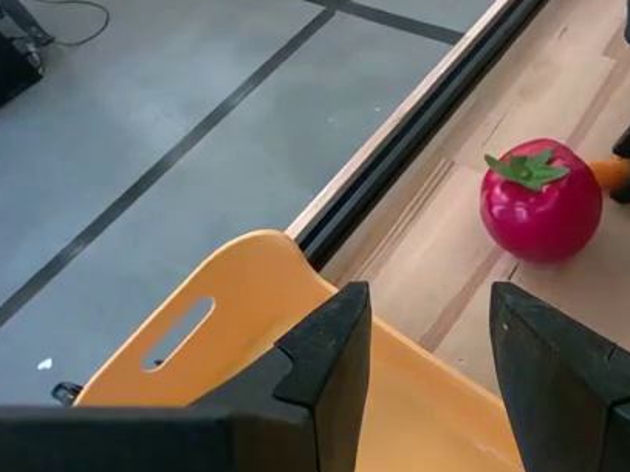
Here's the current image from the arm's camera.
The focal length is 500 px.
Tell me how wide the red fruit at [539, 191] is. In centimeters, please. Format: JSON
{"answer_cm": 6.3}

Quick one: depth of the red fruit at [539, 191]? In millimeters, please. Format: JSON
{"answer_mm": 263}

